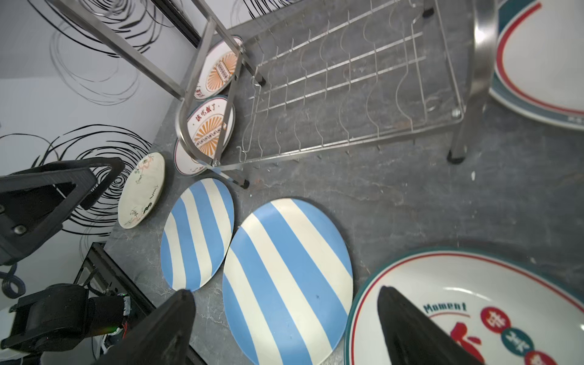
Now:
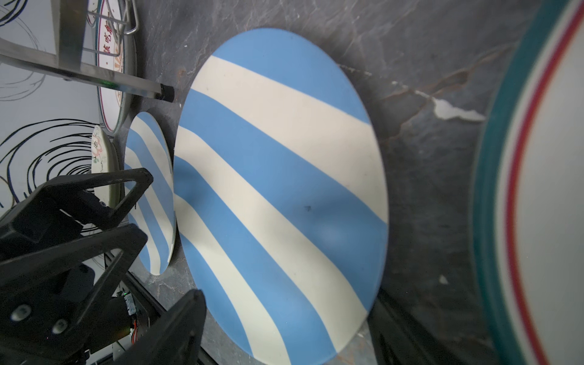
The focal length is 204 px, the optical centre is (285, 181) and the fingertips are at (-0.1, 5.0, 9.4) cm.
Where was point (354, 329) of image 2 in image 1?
[323, 358]
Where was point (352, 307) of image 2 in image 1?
[327, 345]
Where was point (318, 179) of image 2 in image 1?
[326, 287]
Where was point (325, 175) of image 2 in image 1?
[330, 287]
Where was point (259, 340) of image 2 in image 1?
[264, 355]
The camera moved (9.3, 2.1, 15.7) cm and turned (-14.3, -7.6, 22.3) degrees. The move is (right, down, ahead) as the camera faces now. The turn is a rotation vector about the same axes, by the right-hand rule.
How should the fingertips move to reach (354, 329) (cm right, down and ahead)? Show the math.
Match in image 1: (323, 358)
Lens distortion: small, but non-square pixels can throw off triangulation
Estimated depth ≈ 9.1 cm
Right of the camera ≈ 3.1 cm
Down from the camera ≈ 6.2 cm
Offset = (right, down, depth) - fingertips = (3.1, 6.2, 9.1) - (-0.1, 5.0, 9.4) = (3.2, 1.2, -0.3) cm
Between the fingers? maybe
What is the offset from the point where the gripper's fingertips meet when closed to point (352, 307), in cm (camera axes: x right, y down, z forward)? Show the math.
Match in image 1: (327, 345)
Lens distortion: small, but non-square pixels can throw off triangulation
Estimated depth ≈ 9.2 cm
Right of the camera ≈ 3.0 cm
Down from the camera ≈ 5.4 cm
Offset = (right, down, depth) - fingertips = (3.0, 5.4, 9.2) - (-0.1, 5.0, 9.4) = (3.1, 0.4, -0.2) cm
Between the fingers? maybe
